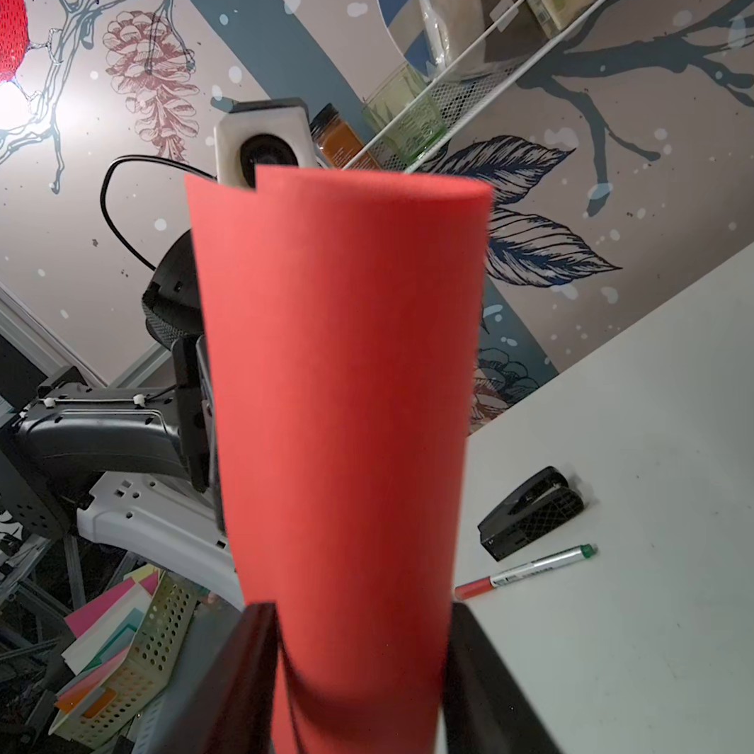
Robot, how far are your fingertips from the marker near (473, 589)? Give it in centimeters. Answer: 44.1 cm
From the gripper's perspective, how far above or below its aim is the red paper sheet near (341, 261)? Give it in centimeters. Answer: up: 7.2 cm
Where along the depth axis is the red paper sheet near (341, 261), counting from the camera? Give it in centimeters. Answer: 5.6 cm
